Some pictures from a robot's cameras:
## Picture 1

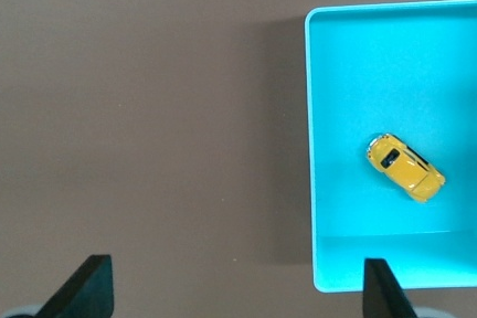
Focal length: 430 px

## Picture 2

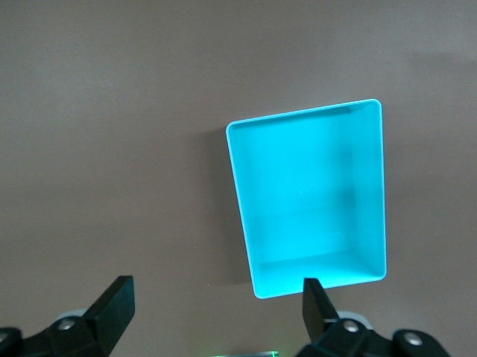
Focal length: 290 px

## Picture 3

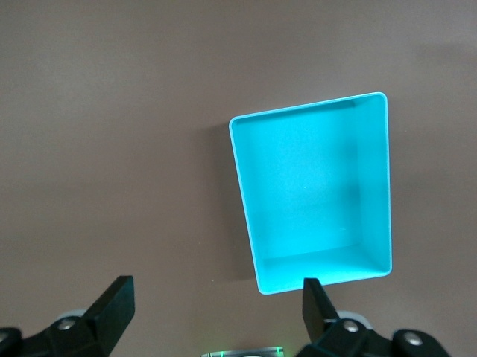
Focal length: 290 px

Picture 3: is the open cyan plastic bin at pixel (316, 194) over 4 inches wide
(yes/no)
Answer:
Yes.
